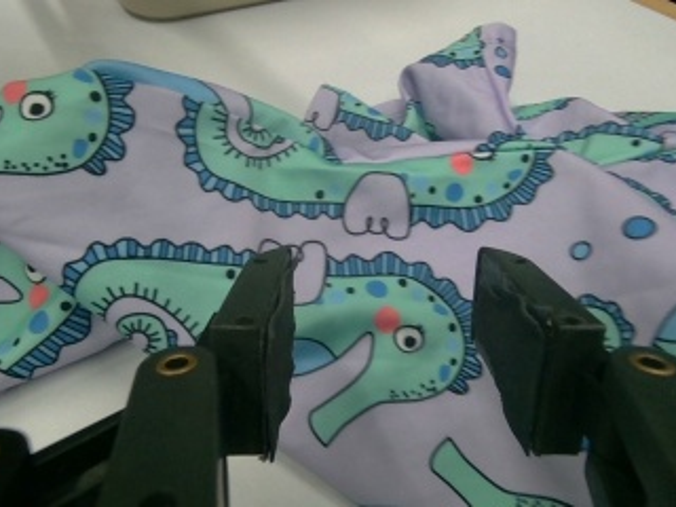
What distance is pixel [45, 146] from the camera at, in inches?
5.0 in.
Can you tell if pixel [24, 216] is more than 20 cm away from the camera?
No.
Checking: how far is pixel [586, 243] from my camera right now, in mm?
132 mm.
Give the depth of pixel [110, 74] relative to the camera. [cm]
12.9 cm.
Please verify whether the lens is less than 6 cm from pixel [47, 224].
No.
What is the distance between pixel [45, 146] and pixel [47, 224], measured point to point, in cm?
2.2 cm.
